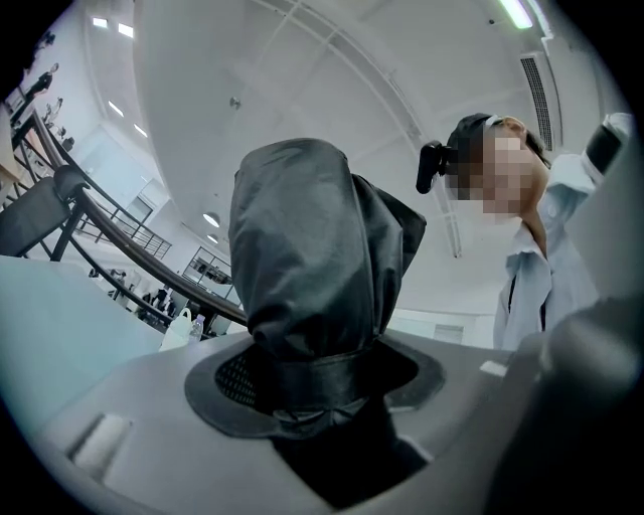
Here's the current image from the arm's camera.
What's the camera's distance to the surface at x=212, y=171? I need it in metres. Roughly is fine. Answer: Roughly 3.7 m
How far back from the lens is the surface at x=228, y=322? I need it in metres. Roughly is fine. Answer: Roughly 7.5 m
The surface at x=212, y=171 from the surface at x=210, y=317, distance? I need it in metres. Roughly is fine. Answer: Roughly 7.2 m
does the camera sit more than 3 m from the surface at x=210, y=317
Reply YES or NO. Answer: YES
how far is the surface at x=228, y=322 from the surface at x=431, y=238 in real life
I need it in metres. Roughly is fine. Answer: Roughly 9.8 m
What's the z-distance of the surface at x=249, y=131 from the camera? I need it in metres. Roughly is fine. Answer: Roughly 2.6 m
